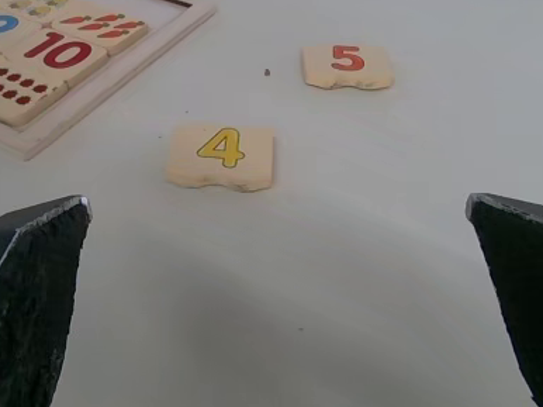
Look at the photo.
Which is at less depth: the point at (214, 6) or the point at (263, 93)? Format: JSON
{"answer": "point at (263, 93)"}

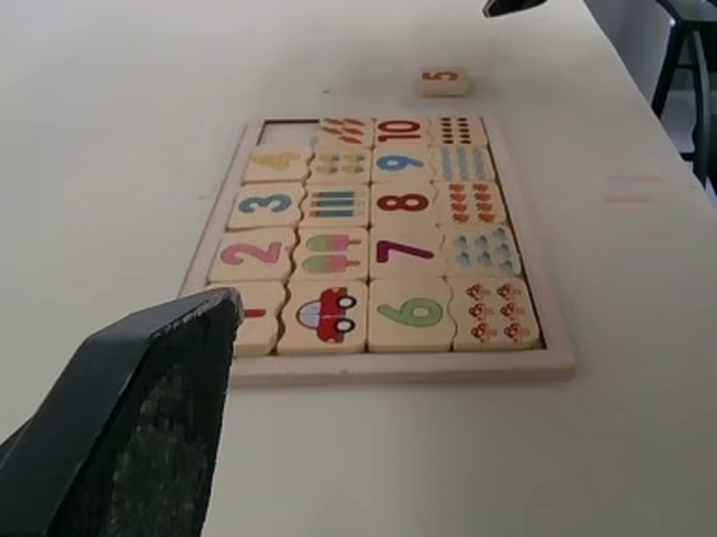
Which is at less depth: the point at (510, 166) or the point at (140, 256)? Format: JSON
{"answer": "point at (140, 256)"}

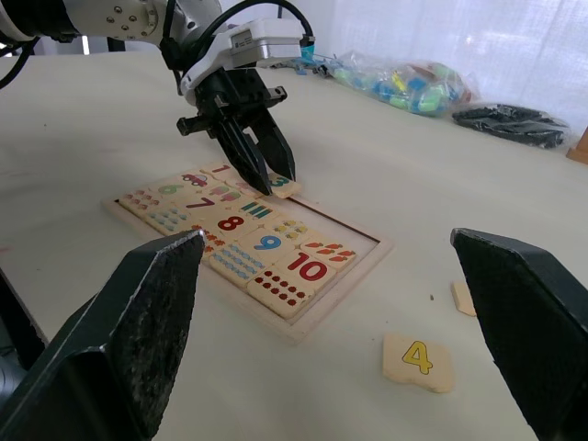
Which is at less depth: the point at (228, 241) or the point at (208, 196)? Format: JSON
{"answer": "point at (228, 241)"}

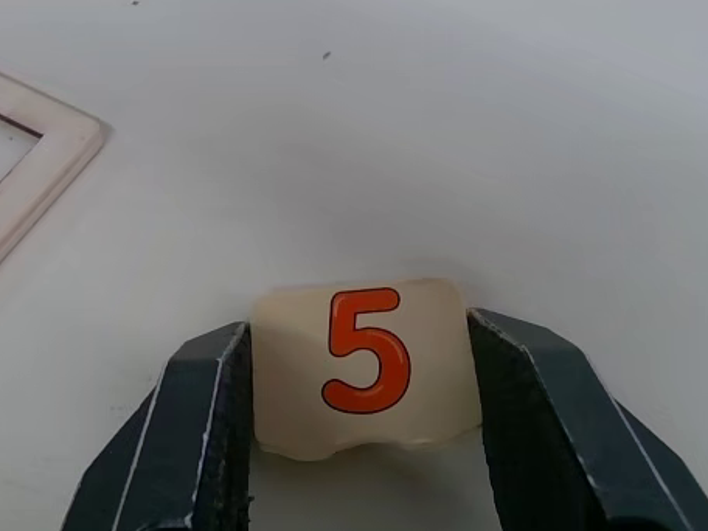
Which is at less depth: the point at (506, 502) or the point at (340, 174)? Format: JSON
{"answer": "point at (506, 502)"}

